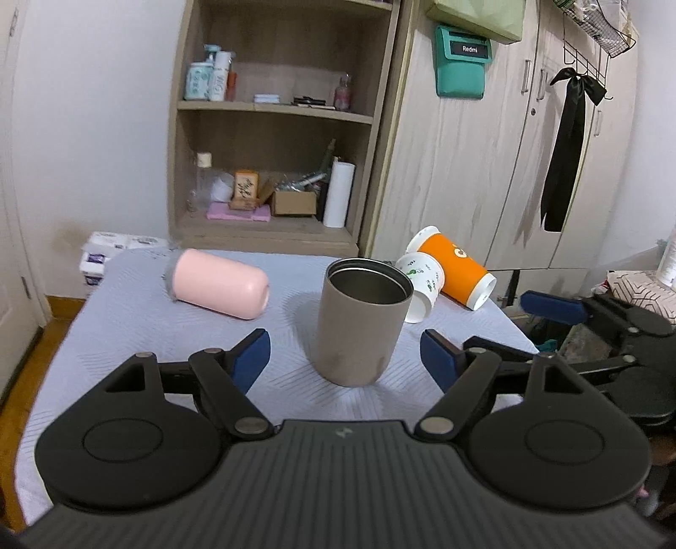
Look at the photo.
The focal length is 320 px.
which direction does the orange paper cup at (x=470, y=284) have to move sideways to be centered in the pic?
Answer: left
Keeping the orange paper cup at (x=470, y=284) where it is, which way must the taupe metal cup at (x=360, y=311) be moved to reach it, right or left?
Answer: right
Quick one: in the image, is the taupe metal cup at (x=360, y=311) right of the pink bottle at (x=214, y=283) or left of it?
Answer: right
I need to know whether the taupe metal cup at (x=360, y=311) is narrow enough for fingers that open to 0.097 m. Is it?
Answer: yes
